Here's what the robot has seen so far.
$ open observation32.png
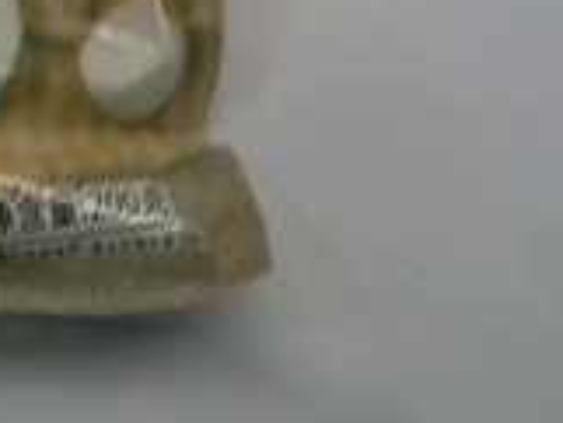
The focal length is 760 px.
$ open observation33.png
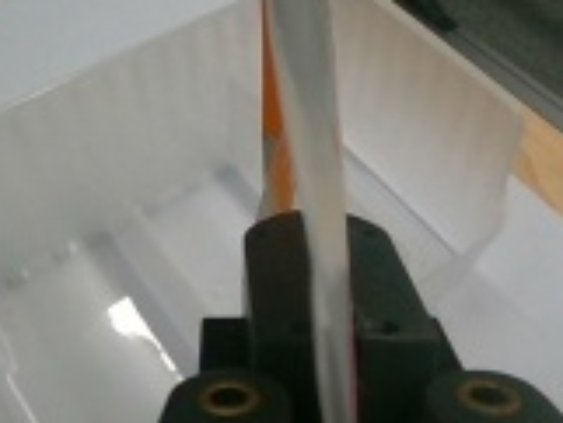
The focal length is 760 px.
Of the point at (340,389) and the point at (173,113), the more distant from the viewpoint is the point at (173,113).
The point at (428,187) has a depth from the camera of 374 millimetres.
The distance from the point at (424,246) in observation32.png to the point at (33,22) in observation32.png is 91 millimetres.
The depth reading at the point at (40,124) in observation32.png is 138 millimetres.
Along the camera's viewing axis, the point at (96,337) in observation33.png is 342 millimetres out.
